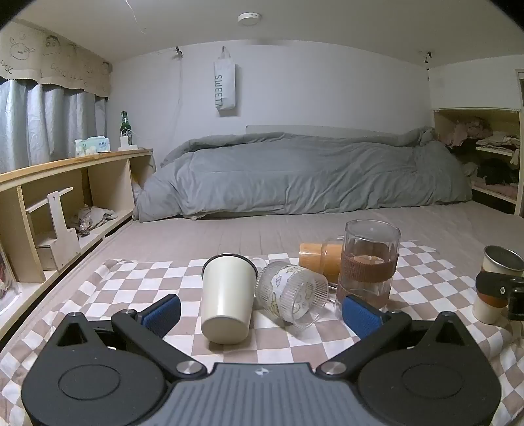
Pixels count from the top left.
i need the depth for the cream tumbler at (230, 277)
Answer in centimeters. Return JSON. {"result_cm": 32.0}
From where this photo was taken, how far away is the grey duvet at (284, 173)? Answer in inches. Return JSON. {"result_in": 42.4}
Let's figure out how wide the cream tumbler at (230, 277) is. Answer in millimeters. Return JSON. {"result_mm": 67}
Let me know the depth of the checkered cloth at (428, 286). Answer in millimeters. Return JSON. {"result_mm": 361}
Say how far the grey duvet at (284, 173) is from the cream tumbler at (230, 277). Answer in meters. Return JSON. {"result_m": 0.845}
